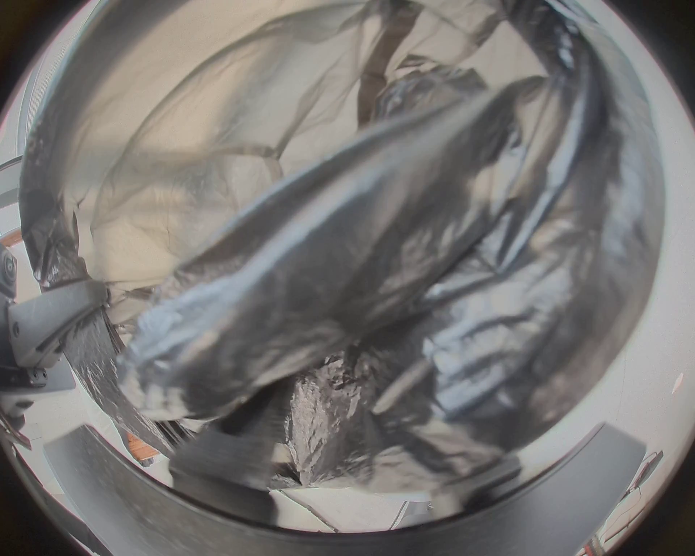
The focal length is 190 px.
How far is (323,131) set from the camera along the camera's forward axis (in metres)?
0.175

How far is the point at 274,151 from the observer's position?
400mm

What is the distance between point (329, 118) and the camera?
0.577 ft

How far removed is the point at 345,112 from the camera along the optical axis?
17.5 cm

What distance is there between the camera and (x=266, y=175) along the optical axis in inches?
16.13
